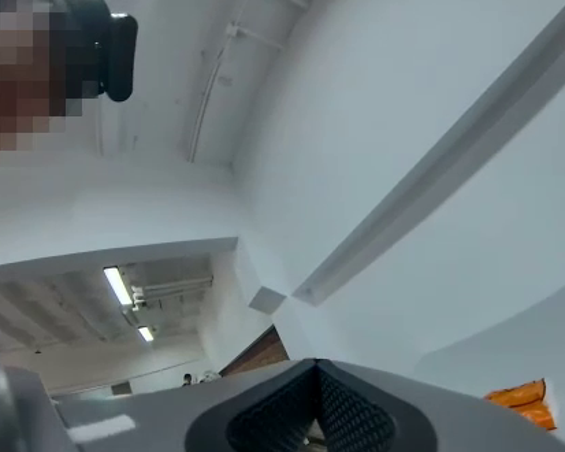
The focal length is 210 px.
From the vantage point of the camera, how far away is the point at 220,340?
2.071 metres

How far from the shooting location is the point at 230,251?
114.5 cm

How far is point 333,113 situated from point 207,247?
86.0cm

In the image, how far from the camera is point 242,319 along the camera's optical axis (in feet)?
4.825

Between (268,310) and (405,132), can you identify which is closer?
(405,132)

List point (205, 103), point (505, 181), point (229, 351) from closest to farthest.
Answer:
1. point (505, 181)
2. point (205, 103)
3. point (229, 351)

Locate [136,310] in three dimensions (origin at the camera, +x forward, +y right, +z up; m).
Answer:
(2.065, -1.719, -0.884)

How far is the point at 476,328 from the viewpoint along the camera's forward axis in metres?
0.309

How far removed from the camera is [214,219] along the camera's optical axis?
1.089 meters

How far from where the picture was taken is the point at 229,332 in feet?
5.865

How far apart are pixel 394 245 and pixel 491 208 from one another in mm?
266

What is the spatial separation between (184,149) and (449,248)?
4.798 feet

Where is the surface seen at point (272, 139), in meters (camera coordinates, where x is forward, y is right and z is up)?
(0.856, -0.047, 0.363)

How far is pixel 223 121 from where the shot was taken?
42.52 inches

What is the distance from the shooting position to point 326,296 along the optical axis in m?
0.765

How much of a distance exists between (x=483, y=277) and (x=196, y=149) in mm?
1374

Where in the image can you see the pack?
(520,404)

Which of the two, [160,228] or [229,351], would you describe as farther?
[229,351]
